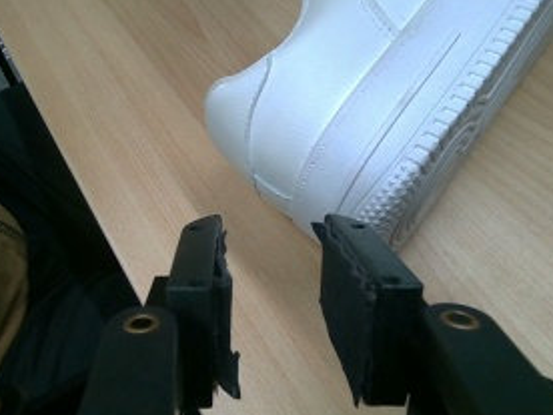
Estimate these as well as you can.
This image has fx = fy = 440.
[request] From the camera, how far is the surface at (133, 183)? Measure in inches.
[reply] 9.8 inches.
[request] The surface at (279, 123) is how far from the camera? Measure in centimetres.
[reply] 17.1 centimetres.
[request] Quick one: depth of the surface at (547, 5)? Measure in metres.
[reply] 0.173 metres.
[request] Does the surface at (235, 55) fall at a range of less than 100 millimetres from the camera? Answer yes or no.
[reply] No.
